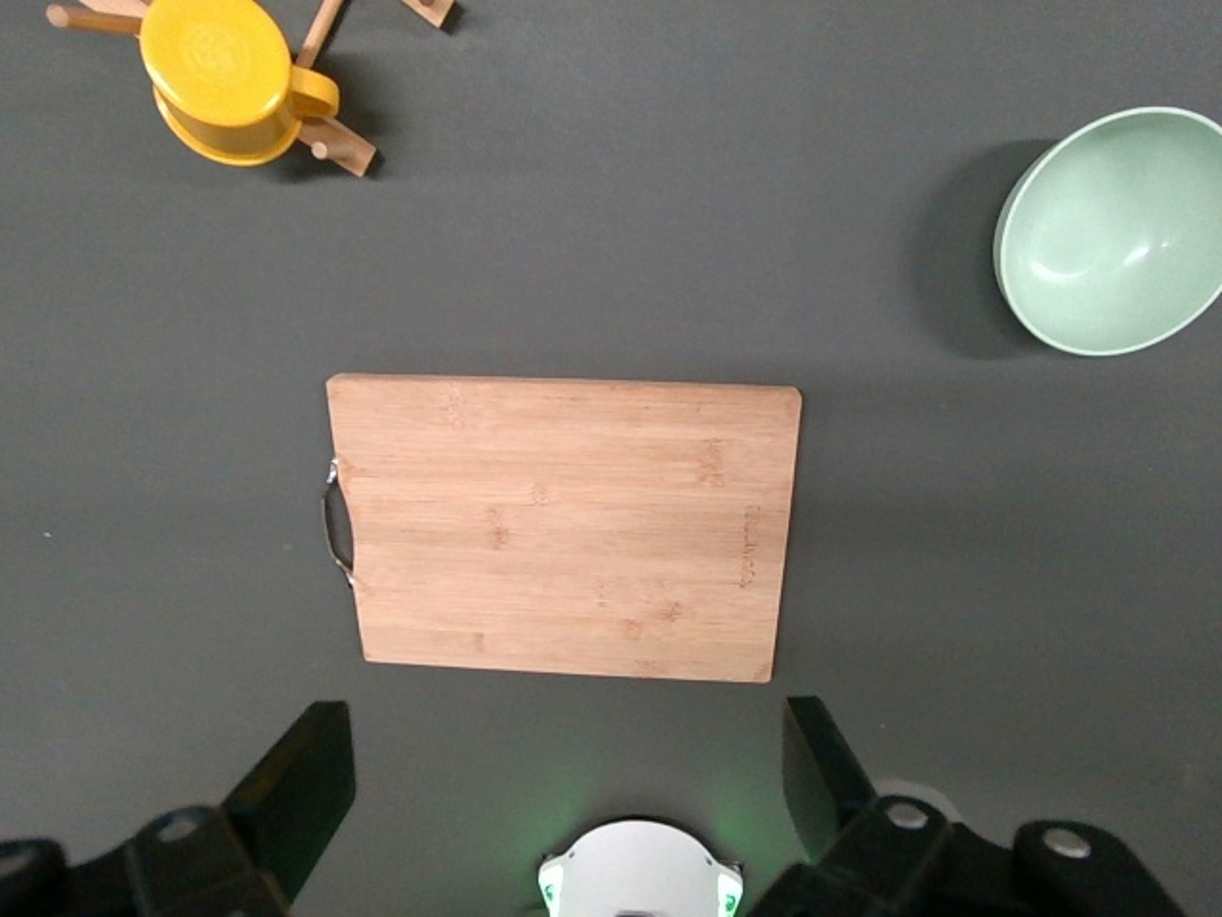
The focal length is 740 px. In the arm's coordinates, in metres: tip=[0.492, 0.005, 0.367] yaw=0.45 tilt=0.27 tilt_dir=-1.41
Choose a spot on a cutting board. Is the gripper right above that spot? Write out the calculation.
Cutting board: pixel (564, 526)
Going straight down, the gripper lands at: (642, 375)
Error right in the picture ≈ -0.058 m
Error up in the picture ≈ -0.111 m
Picture right, in the arm's axes = (cos(yaw), sin(yaw)) = (cos(0.45), sin(0.45)) = (0.900, 0.435)
Picture up, in the arm's axes = (-sin(yaw), cos(yaw)) = (-0.435, 0.900)
Move = error right × picture right + error up × picture up = -0.058 × (0.900, 0.435) + (-0.111) × (-0.435, 0.900) = (-0.004, -0.125) m
New position = tip + move = (0.492, 0.005) + (-0.004, -0.125) = (0.488, -0.120) m
Length of the move = √((-0.004)² + (-0.125)²) = 0.125 m
Lined up (within 0.02 m)? 0.125 ≥ 0.02, so no
